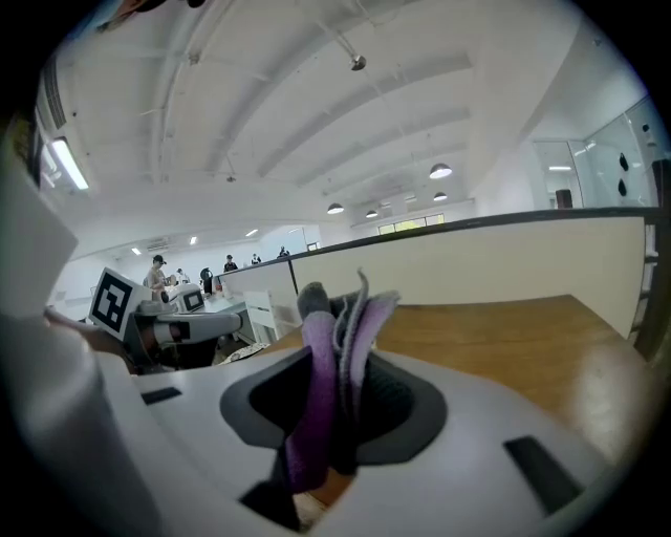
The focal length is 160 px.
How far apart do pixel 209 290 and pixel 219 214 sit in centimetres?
296.1

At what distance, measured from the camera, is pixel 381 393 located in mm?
71

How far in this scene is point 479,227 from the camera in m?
0.396

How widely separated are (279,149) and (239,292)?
10.902ft

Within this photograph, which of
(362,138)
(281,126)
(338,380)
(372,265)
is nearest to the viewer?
(338,380)

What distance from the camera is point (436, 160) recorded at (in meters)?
3.672

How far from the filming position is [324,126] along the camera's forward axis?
8.403ft

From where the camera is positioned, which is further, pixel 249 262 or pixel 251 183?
pixel 249 262

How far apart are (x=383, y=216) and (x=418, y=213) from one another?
132.9 cm

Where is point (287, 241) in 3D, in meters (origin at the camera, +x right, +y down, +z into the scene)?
(-1.926, -1.083, 5.877)

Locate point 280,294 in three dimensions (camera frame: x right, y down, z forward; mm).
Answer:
(-405, 172, 1073)

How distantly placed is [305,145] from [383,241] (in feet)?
12.672

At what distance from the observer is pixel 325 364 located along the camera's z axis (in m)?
0.088

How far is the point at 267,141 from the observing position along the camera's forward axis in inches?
104.33

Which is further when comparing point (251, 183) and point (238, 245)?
point (238, 245)

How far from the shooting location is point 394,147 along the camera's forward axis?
10.954 feet

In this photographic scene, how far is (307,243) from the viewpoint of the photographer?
5743mm

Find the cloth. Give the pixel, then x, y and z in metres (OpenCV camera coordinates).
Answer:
(336, 345), at (-0.001, 0.047, 0.092)
